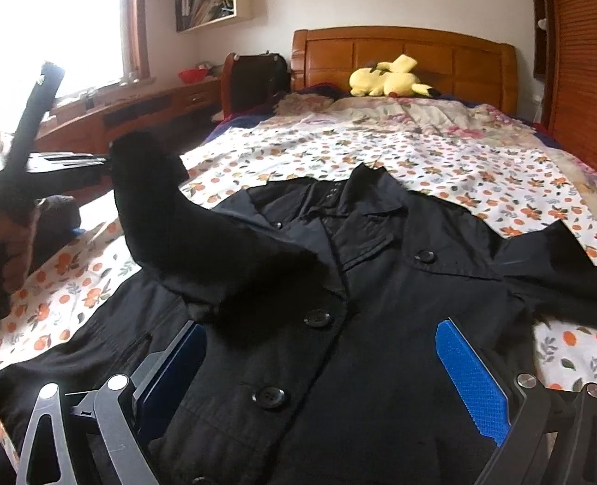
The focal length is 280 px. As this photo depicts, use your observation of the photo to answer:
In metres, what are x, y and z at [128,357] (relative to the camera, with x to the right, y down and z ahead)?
(-0.170, 0.111, 0.226)

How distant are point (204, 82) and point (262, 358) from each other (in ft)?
6.01

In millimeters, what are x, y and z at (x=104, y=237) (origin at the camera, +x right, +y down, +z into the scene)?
(-359, -8, 433)

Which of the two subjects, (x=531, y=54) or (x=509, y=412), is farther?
(x=531, y=54)

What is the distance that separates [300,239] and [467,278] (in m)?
0.21

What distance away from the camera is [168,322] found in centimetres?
26.5

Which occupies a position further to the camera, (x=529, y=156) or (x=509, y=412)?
(x=529, y=156)

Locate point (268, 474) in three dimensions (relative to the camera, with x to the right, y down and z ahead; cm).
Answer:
(-2.3, 14.9, 13.7)

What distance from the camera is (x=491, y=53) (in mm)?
1140

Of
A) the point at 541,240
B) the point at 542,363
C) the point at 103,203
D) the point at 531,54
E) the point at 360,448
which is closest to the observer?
the point at 360,448

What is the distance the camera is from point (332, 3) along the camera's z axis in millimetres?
1392

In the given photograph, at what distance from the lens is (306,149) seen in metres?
0.77

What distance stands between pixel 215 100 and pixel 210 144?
2.947 feet

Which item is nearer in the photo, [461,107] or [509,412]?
[509,412]

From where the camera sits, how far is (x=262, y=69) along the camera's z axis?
1.31 metres

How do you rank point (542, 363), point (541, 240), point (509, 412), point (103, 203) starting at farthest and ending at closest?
point (103, 203) → point (541, 240) → point (542, 363) → point (509, 412)

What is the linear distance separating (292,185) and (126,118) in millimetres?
1164

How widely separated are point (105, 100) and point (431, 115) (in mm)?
1812

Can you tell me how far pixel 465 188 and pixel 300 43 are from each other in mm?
1669

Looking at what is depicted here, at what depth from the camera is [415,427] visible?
15.0 cm

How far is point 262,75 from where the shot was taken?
4.377 ft

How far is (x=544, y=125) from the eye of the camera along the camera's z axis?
0.97m

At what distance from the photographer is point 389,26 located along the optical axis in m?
1.35
